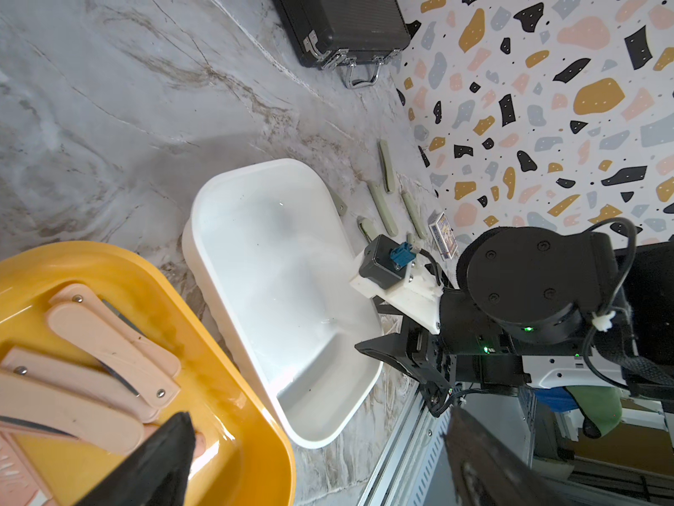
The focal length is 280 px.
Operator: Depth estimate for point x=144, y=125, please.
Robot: About 25.2 centimetres.
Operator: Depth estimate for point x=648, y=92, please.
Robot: About 51.2 centimetres.
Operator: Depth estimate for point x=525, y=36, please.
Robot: About 55.5 centimetres.
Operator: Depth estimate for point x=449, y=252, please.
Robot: About 64.7 centimetres.
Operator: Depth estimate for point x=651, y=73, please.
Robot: About 50.2 centimetres.
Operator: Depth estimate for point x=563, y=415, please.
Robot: About 106.1 centimetres.
